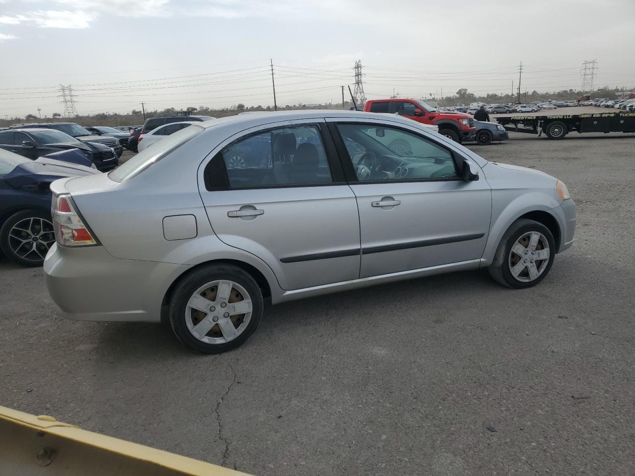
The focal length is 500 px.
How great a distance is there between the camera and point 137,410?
2.97m

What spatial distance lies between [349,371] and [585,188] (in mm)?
8312

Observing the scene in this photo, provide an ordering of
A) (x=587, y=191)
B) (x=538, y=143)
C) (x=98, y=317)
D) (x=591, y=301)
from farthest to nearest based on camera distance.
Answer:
(x=538, y=143) > (x=587, y=191) > (x=591, y=301) > (x=98, y=317)

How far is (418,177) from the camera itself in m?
4.16

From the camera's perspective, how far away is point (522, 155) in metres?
16.1

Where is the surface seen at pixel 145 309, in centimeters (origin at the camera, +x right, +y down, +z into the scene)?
(-117, 48, 340)

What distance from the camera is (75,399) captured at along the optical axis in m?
3.12

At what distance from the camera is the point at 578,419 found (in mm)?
2727

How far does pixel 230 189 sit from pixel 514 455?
2.38 metres

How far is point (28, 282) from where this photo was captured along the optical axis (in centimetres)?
541

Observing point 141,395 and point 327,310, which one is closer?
point 141,395

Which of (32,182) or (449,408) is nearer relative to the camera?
(449,408)

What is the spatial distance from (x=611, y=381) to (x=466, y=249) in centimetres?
156

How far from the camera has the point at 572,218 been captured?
476 centimetres

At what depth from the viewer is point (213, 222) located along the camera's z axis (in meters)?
3.41

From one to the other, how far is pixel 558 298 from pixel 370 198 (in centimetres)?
196

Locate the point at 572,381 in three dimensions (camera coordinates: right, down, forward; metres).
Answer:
(1.58, 0.89, 3.10)

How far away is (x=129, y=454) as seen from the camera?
1.50 m

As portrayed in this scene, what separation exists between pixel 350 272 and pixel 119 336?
1925mm

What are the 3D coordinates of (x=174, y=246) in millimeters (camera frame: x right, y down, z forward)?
(-953, 58, 3334)

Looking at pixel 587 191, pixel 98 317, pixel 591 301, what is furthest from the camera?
pixel 587 191

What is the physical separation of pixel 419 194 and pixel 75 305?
2.68m

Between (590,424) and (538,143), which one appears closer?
(590,424)
